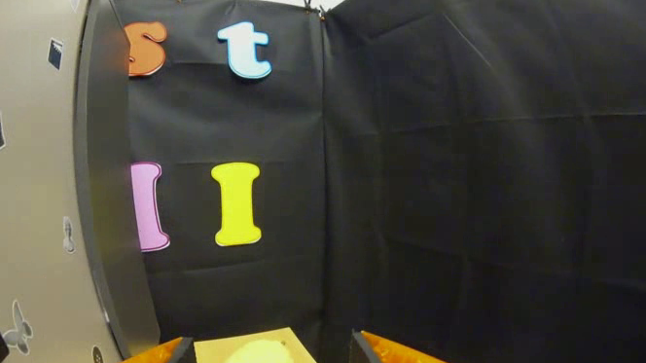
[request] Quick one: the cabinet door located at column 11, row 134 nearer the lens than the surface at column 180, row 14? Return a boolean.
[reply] true
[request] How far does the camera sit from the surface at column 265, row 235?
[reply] 28.1cm
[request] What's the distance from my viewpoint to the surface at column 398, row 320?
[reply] 23.5cm
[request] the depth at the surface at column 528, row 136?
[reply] 15.1cm
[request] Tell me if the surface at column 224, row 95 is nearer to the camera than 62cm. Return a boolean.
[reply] true
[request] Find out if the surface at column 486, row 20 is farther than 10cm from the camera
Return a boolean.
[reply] true
